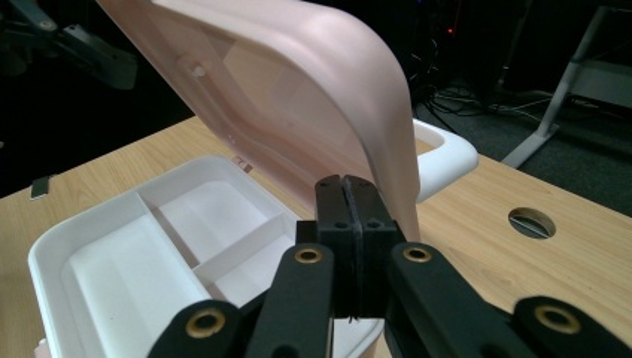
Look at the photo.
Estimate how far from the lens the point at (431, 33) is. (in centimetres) 170.4 centimetres
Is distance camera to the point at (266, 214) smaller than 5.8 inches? no
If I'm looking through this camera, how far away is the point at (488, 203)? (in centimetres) 40.8 centimetres
